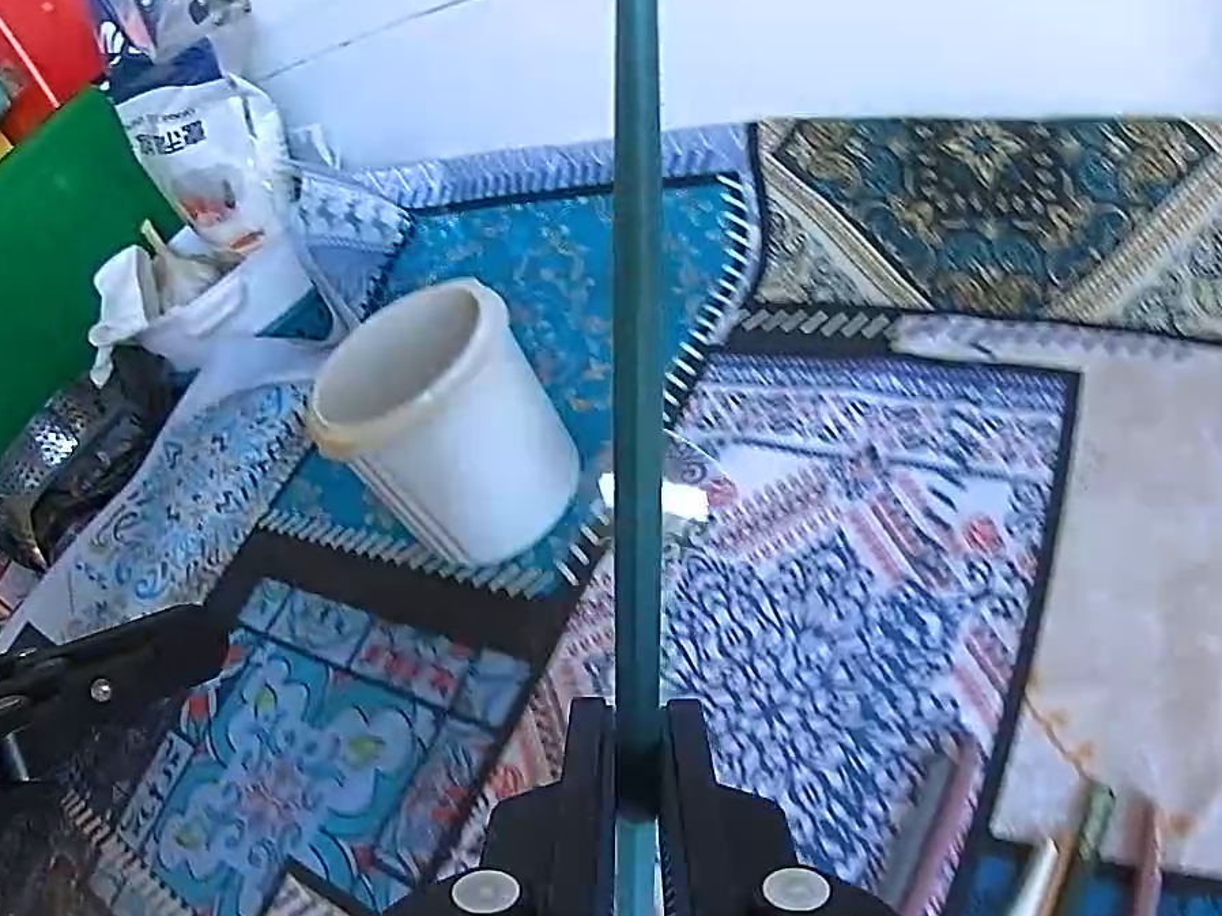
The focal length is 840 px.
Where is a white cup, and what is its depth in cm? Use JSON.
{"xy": [427, 399], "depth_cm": 29.4}
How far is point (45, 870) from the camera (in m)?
0.352
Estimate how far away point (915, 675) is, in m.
0.260
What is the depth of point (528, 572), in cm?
35.4
